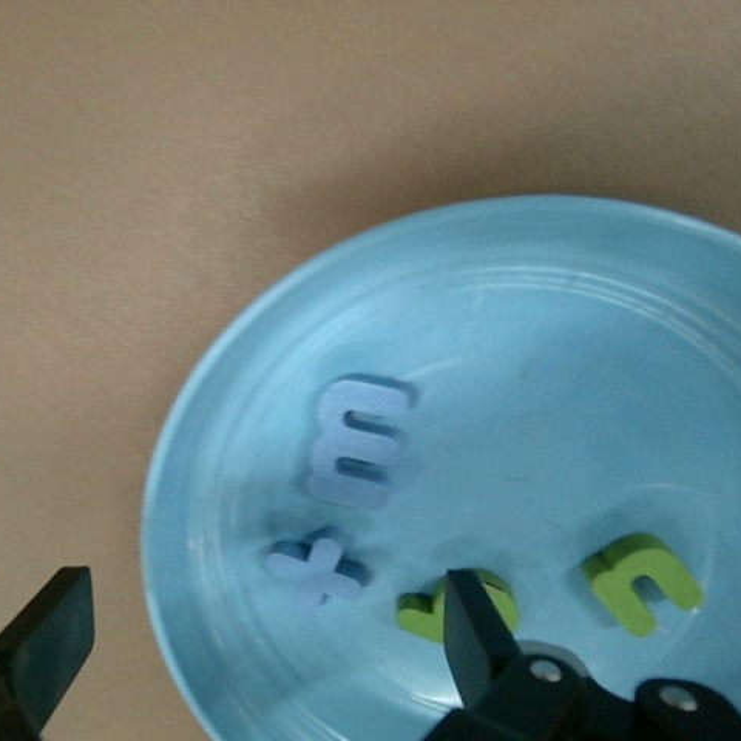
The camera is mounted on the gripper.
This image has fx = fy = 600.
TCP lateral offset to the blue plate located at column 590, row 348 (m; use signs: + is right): +0.09
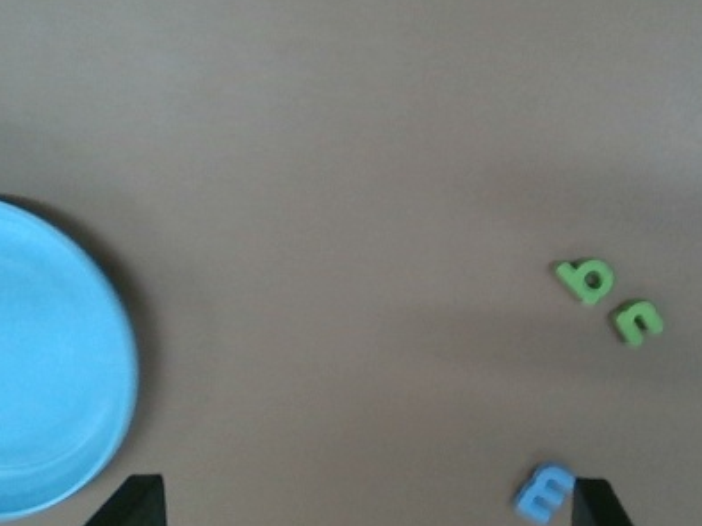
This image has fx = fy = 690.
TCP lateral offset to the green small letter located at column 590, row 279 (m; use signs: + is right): +0.12
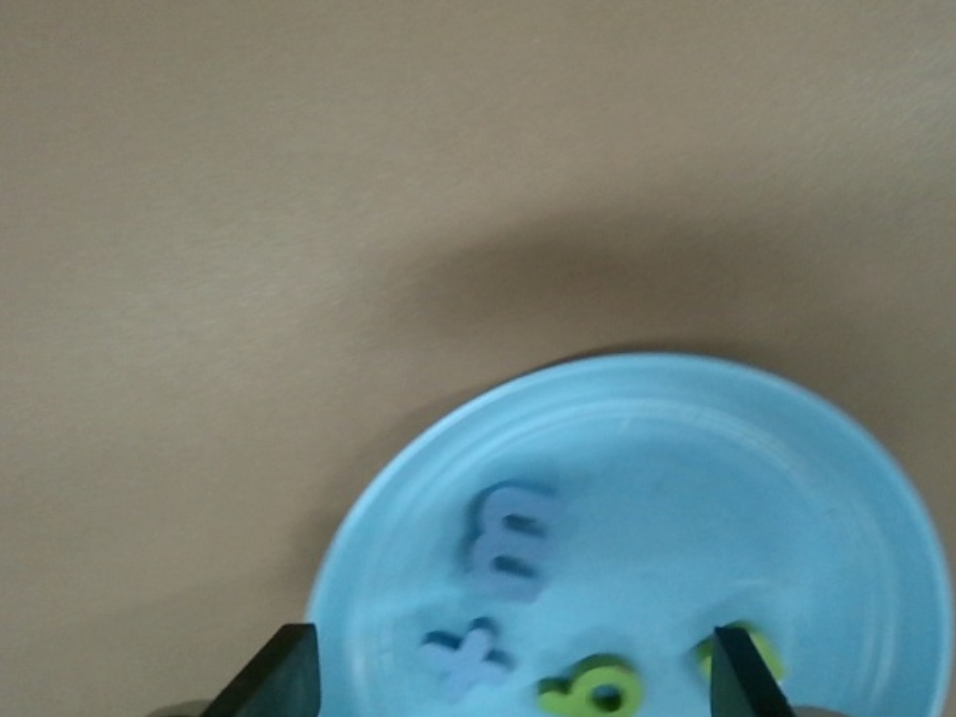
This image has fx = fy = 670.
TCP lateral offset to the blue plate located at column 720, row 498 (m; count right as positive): +0.06
